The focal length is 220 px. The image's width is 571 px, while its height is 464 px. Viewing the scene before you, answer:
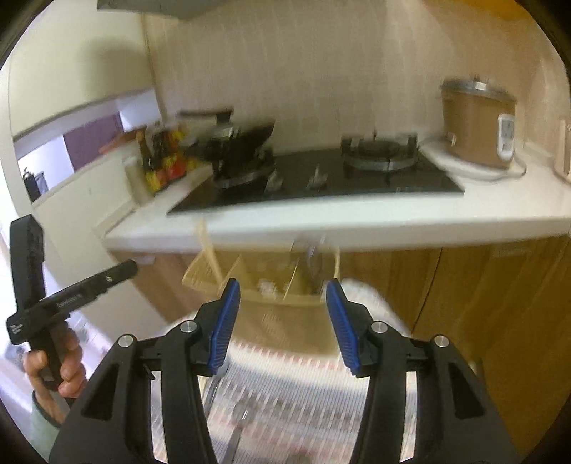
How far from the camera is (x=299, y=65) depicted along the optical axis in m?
0.658

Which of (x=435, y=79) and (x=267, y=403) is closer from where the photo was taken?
(x=267, y=403)

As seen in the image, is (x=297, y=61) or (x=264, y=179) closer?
(x=264, y=179)

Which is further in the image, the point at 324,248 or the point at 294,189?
the point at 294,189

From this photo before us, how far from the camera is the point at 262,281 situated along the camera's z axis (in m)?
0.305

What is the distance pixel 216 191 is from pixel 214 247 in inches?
13.22

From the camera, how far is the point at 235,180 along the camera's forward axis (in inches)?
23.94

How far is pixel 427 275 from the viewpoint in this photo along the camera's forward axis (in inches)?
15.01

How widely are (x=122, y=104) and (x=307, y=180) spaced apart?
108.1cm

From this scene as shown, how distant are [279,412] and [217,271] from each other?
8.55 inches

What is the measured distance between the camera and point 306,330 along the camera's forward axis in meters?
0.231

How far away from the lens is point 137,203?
0.748 m

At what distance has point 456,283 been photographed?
0.373 meters

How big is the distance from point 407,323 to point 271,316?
451 mm

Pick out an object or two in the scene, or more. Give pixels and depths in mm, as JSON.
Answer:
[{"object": "caddy", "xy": [264, 282], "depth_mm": 305}, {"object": "metal spoon-like utensil", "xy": [312, 261], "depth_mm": 232}]

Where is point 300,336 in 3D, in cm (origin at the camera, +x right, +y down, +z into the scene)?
(2.0, 12.7, 24.6)

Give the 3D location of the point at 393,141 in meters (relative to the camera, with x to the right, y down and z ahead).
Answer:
(0.296, -0.245, 0.507)

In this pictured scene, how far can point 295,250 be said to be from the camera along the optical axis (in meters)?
0.251
